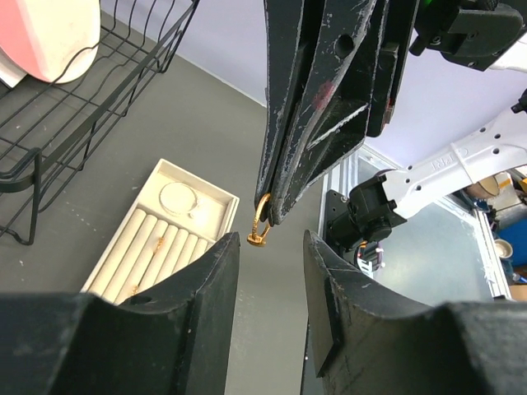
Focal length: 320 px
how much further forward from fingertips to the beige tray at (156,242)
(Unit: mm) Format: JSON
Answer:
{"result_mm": 143}
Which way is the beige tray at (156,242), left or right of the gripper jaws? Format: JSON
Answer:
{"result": "left"}
